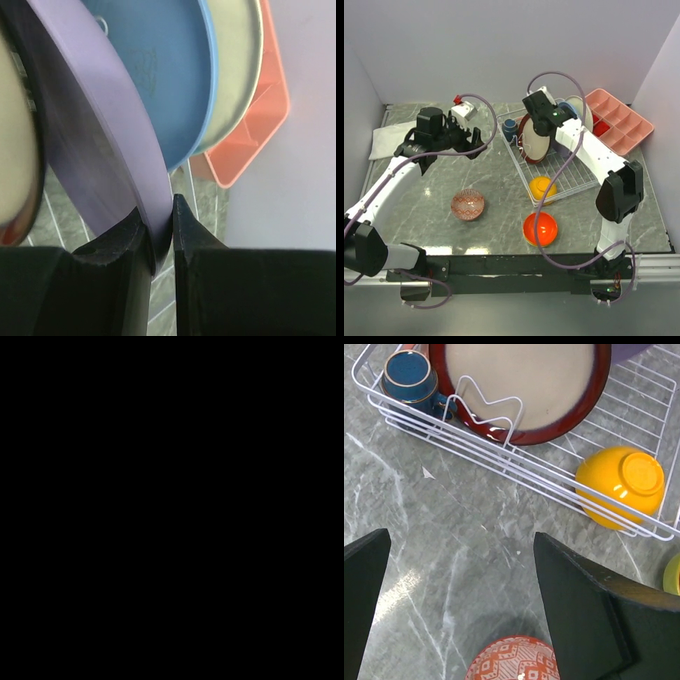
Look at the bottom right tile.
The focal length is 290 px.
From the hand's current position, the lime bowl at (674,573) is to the right.
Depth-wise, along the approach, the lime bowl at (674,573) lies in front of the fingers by 8 centimeters.
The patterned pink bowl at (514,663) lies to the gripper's right.
